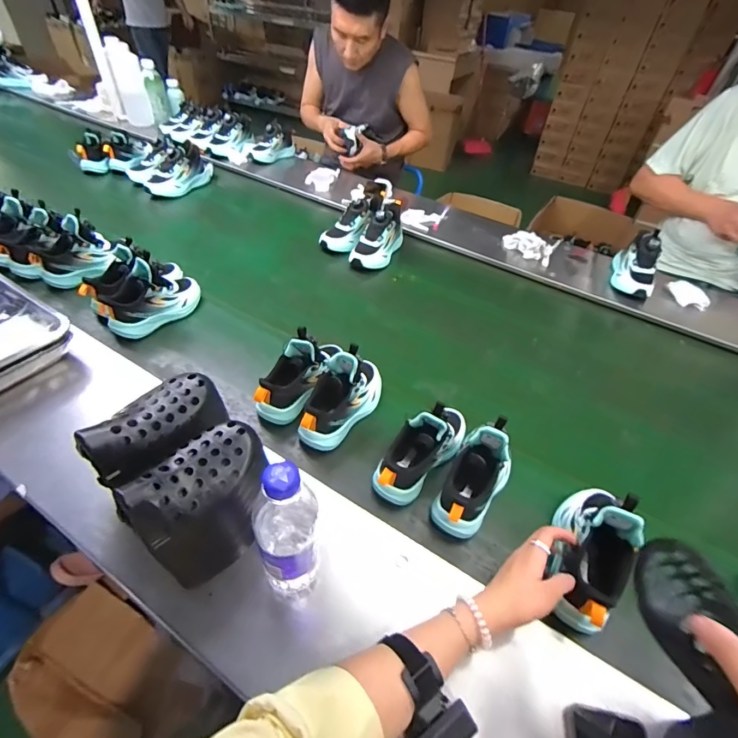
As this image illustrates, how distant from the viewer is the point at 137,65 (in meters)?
1.59

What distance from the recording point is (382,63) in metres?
1.39

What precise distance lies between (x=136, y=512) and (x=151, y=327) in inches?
20.18

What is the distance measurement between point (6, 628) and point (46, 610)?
0.245ft

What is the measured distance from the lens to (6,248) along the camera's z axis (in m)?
0.85

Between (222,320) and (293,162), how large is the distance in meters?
0.98

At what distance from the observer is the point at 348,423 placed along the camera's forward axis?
64.9 centimetres

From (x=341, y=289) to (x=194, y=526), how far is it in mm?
675

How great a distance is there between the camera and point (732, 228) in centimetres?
113.2

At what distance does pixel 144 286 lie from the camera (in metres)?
0.77

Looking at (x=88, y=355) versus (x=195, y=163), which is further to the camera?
(x=195, y=163)

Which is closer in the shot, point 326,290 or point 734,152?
point 326,290

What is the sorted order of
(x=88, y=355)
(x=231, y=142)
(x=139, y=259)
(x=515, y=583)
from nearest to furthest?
(x=515, y=583) → (x=139, y=259) → (x=88, y=355) → (x=231, y=142)

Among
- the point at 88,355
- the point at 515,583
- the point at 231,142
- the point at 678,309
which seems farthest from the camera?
the point at 231,142

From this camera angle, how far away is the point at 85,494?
1.806 ft

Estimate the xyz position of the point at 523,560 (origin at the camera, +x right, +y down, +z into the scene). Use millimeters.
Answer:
(180, 224, 468)

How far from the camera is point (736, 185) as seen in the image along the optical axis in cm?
115.4

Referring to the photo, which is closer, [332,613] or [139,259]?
[332,613]

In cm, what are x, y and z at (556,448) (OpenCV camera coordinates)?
(31.3, 13.3, 67.0)

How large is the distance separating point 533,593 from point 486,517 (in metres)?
0.15

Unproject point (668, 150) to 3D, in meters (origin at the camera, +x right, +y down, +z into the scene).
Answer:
(0.920, -0.671, 1.236)

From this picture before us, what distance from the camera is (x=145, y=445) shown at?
0.45 meters

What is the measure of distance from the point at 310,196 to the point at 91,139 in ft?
2.39
